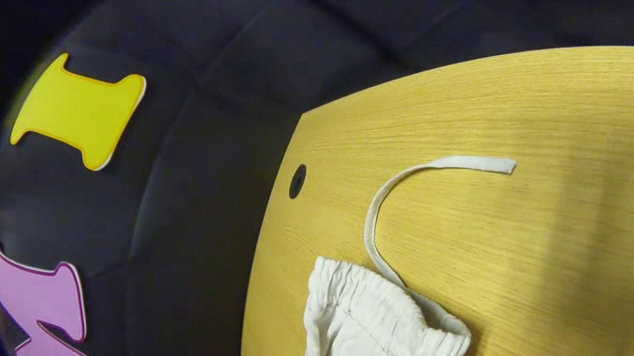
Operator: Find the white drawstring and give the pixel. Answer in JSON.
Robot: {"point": [467, 163]}
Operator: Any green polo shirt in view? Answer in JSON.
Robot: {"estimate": false}
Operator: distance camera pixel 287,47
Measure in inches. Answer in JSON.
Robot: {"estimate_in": 20.5}
